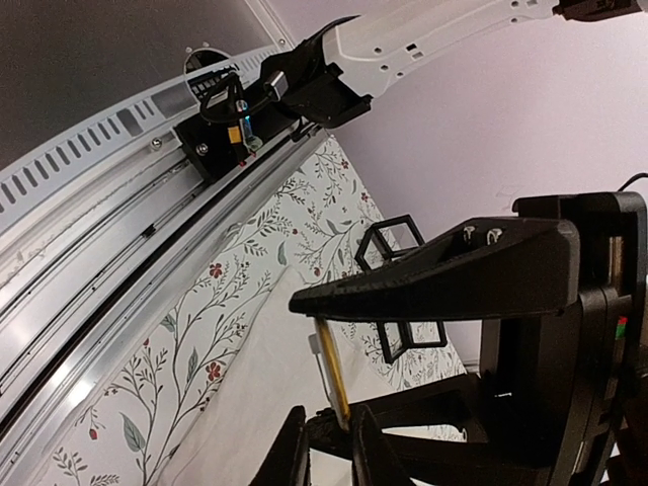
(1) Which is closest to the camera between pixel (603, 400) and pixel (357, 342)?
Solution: pixel (603, 400)
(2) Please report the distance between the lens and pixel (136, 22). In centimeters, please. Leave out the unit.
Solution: 27.8
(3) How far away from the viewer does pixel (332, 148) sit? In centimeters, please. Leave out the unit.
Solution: 51.8
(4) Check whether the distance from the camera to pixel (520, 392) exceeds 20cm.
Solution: no
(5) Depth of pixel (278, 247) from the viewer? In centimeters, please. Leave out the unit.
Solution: 38.2
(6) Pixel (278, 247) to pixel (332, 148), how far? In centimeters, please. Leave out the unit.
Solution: 21.1
